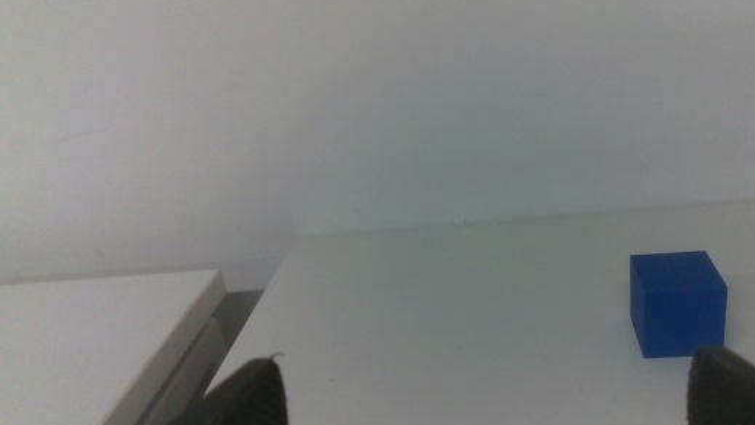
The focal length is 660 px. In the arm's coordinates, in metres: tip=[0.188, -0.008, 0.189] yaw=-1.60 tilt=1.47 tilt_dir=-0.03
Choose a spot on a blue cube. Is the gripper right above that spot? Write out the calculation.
Blue cube: at (680, 303)
Spot straight below the gripper: below the image
Gap right in the image ≈ 0.120 m
Gap up in the image ≈ 0.244 m
Image right, in the arm's axes = (cos(yaw), sin(yaw)) = (cos(-1.60), sin(-1.60)) = (-0.029, -1.000)
Image up, in the arm's axes = (-sin(yaw), cos(yaw)) = (1.000, -0.029)
Move = gap right × image right + gap up × image up = 0.120 × (-0.029, -1.000) + 0.244 × (1.000, -0.029) = (0.241, -0.127) m
New position = tip + move = (0.188, -0.008) + (0.241, -0.127) = (0.429, -0.135) m
Distance to move = √(0.241² + (-0.127)²) = 0.272 m
Lined up (within 0.02 m)? 0.272 ≥ 0.02, so no
